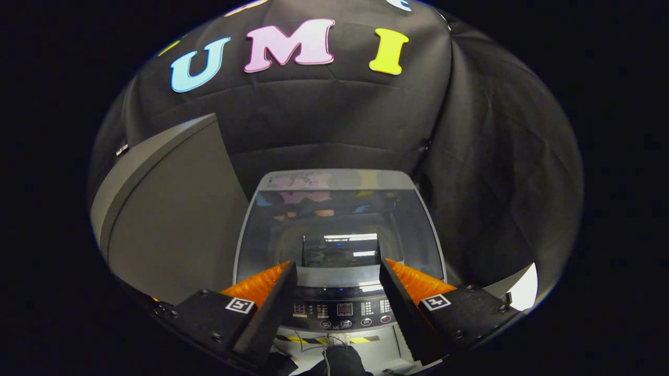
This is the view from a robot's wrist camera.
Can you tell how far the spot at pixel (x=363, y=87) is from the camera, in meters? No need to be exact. Its depth is about 0.61 meters.
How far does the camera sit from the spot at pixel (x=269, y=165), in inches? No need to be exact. Estimated at 33 inches.
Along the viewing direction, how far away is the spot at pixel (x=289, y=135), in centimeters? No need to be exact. Roughly 74 centimeters from the viewpoint.
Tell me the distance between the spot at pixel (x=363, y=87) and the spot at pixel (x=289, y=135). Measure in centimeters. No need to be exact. It comes to 43 centimeters.
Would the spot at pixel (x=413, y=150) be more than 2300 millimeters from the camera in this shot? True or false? False
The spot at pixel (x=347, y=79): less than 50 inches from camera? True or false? True
